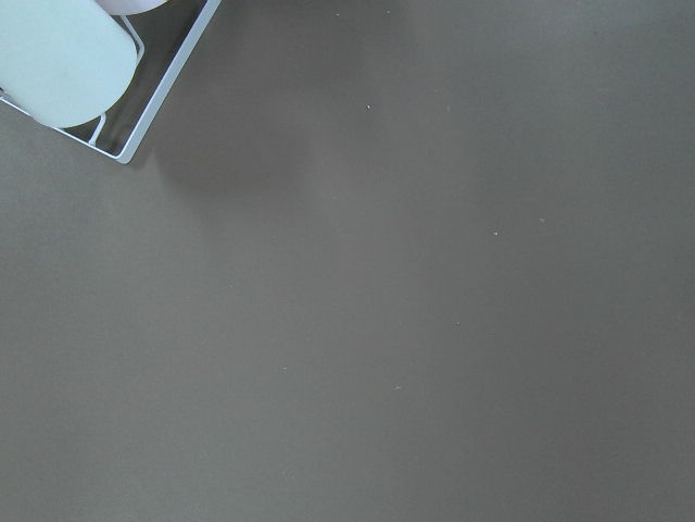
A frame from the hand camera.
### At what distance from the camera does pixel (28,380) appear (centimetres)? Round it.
37 centimetres.

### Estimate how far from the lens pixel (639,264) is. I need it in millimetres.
365 millimetres.

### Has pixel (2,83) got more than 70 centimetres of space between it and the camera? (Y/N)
N.

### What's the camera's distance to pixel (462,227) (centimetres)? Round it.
37 centimetres.

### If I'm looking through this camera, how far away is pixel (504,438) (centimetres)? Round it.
35 centimetres.

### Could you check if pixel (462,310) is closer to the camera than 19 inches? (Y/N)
Y.

